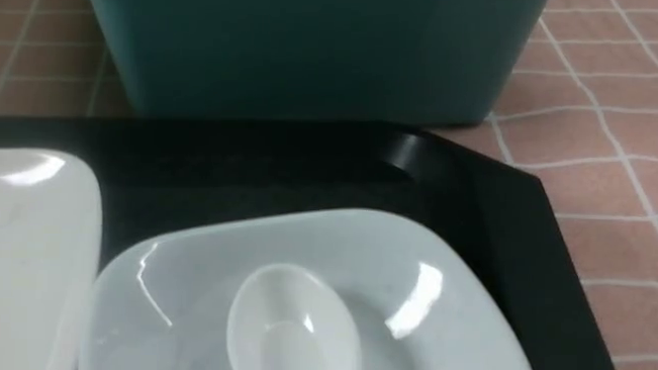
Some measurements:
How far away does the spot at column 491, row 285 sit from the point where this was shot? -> Depth: 31.0 cm.
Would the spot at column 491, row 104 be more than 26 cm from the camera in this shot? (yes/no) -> yes
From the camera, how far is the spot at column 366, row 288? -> I'd say 31.1 cm.
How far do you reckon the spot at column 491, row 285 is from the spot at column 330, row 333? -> Roughly 5.7 cm in a straight line.
